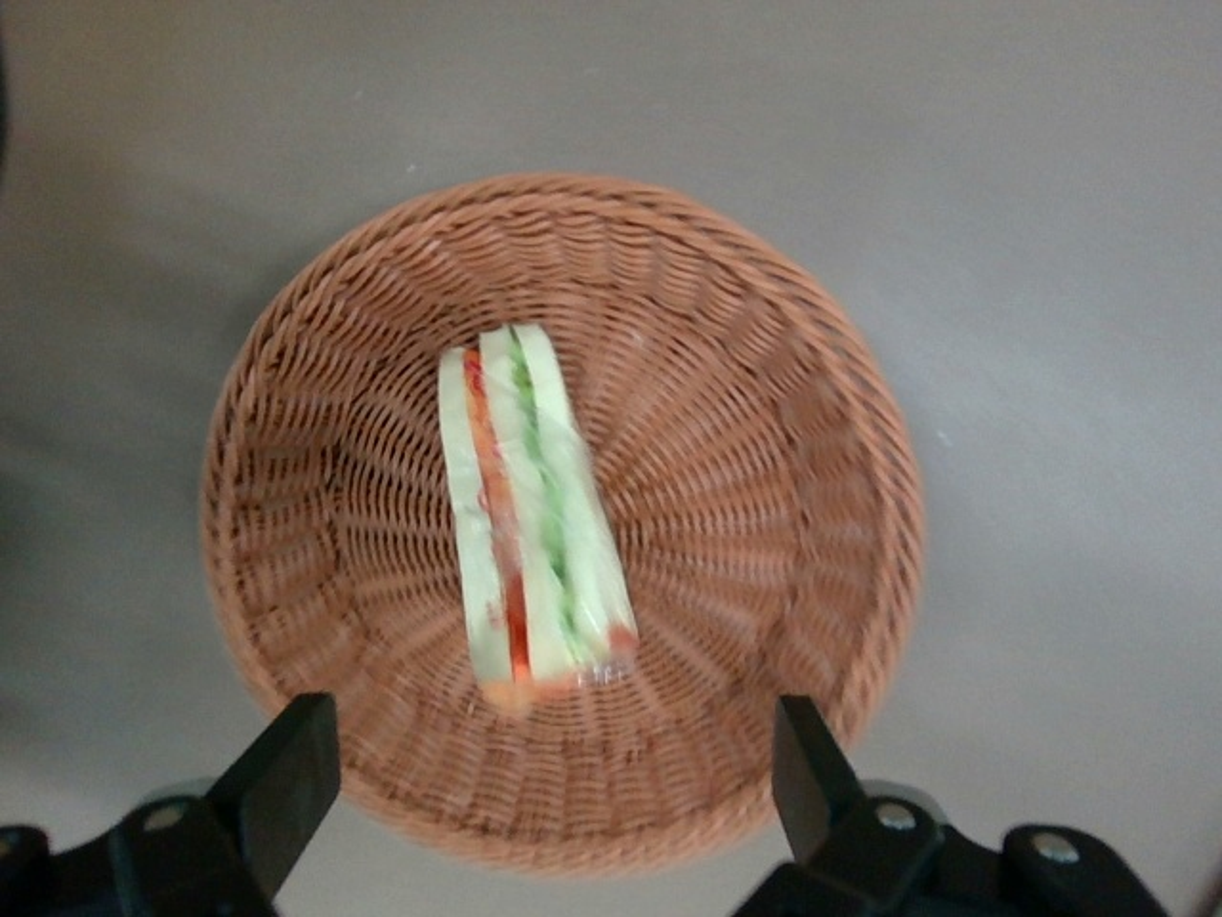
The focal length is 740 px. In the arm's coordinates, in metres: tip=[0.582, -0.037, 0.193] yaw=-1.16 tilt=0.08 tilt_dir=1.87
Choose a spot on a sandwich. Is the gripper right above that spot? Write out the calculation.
Sandwich: pixel (526, 518)
Going straight down, the gripper lands at: (596, 590)
Offset right in the image ~ -0.026 m
Offset up in the image ~ 0.021 m
Image right, in the arm's axes = (cos(yaw), sin(yaw)) = (cos(-1.16), sin(-1.16)) = (0.399, -0.917)
Image up, in the arm's axes = (-sin(yaw), cos(yaw)) = (0.917, 0.399)
Move = offset right * image right + offset up * image up = -0.026 * (0.399, -0.917) + 0.021 * (0.917, 0.399) = (0.009, 0.032) m
New position = tip + move = (0.582, -0.037) + (0.009, 0.032) = (0.591, -0.005) m
Length of the move = sqrt(0.009**2 + 0.032**2) = 0.033 m
Lined up (within 0.02 m)? 0.033 >= 0.02, so no
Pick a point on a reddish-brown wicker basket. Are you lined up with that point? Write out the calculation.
Reddish-brown wicker basket: pixel (862, 440)
Going straight down, the gripper lands at: (596, 590)
Offset right in the image ~ 0.095 m
Offset up in the image ~ 0.044 m
Image right, in the arm's axes = (cos(yaw), sin(yaw)) = (cos(-1.16), sin(-1.16)) = (0.399, -0.917)
Image up, in the arm's axes = (-sin(yaw), cos(yaw)) = (0.917, 0.399)
Move = offset right * image right + offset up * image up = 0.095 * (0.399, -0.917) + 0.044 * (0.917, 0.399) = (0.078, -0.070) m
New position = tip + move = (0.582, -0.037) + (0.078, -0.070) = (0.660, -0.107) m
Length of the move = sqrt(0.078**2 + (-0.070)**2) = 0.105 m
Lined up (within 0.02 m)? 0.105 >= 0.02, so no
